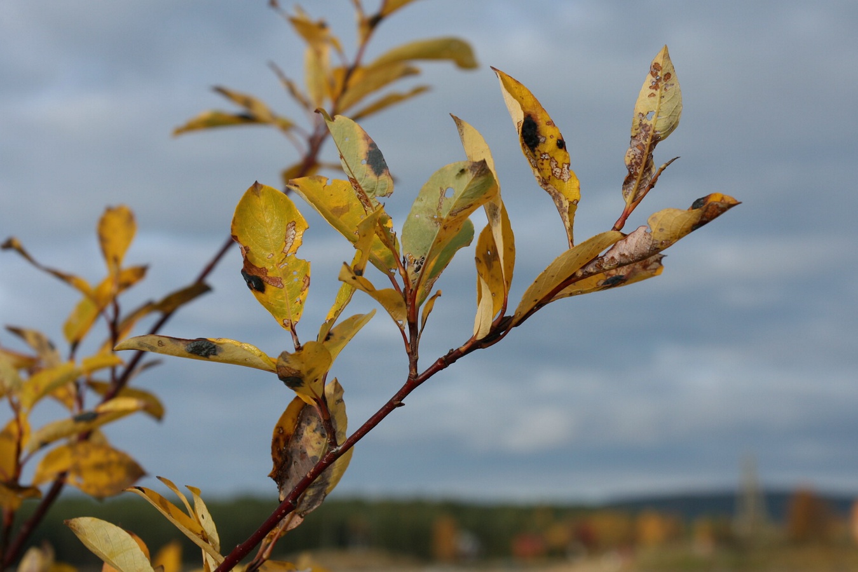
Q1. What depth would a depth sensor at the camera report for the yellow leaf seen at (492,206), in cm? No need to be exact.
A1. 32cm

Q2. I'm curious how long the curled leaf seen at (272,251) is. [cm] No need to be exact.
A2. 4cm

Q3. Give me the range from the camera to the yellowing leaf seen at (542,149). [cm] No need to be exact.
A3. 33cm

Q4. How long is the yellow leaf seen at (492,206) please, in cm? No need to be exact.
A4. 5cm

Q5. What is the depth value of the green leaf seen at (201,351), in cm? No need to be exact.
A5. 33cm

